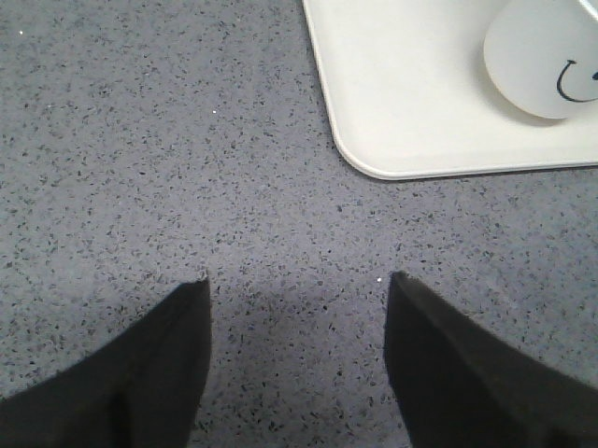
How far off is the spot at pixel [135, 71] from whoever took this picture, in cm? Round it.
around 29 centimeters

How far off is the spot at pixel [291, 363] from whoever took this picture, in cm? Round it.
around 23 centimeters

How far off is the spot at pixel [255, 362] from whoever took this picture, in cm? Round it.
around 22 centimeters

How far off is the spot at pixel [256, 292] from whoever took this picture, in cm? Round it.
around 24 centimeters

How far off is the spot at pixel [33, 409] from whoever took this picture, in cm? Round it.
around 6 centimeters

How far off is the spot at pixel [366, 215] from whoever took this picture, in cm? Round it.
around 27 centimeters

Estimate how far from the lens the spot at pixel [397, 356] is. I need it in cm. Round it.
around 11 centimeters

